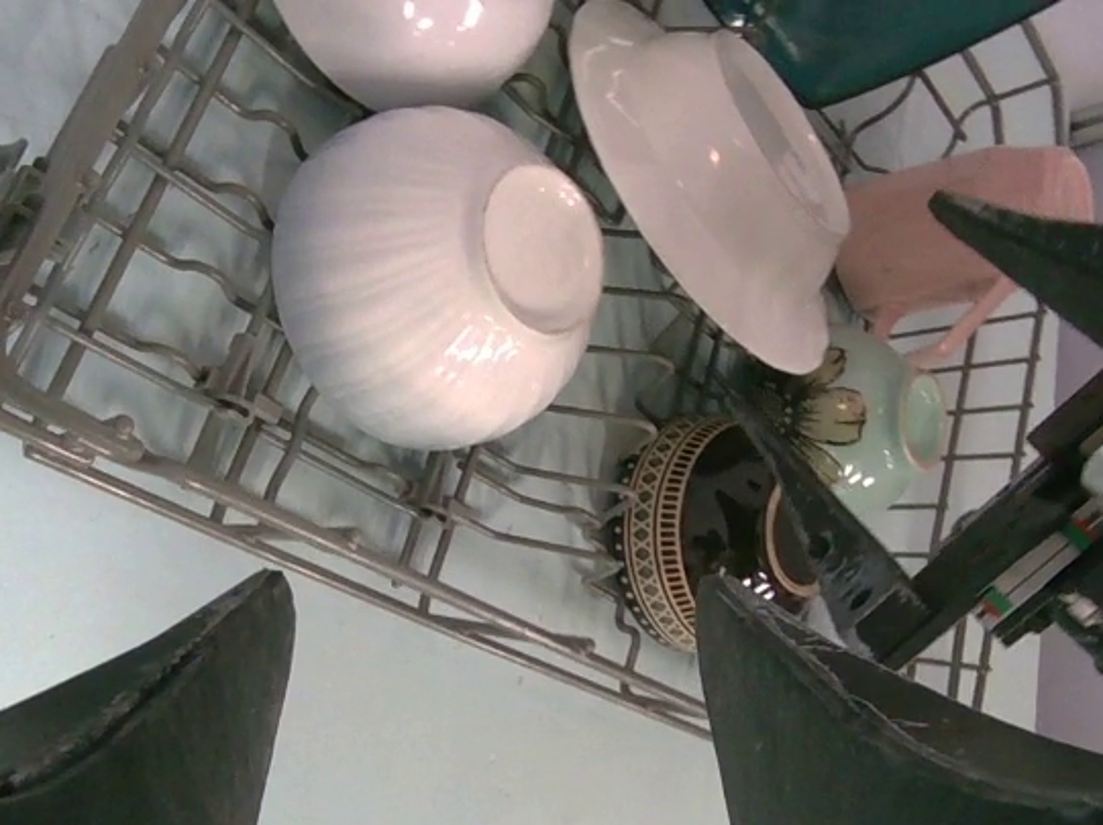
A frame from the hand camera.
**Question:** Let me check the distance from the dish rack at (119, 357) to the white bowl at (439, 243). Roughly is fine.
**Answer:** 10cm

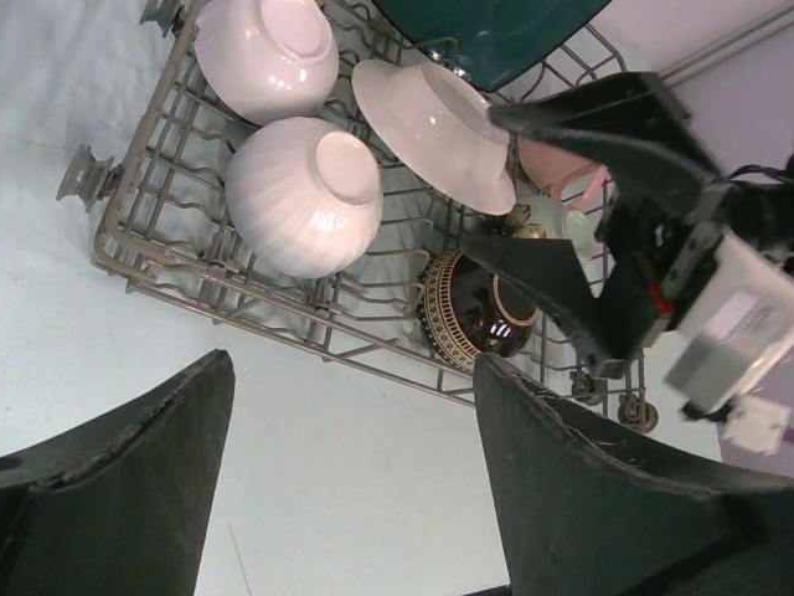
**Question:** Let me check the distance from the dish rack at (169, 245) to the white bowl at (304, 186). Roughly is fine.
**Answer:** 10cm

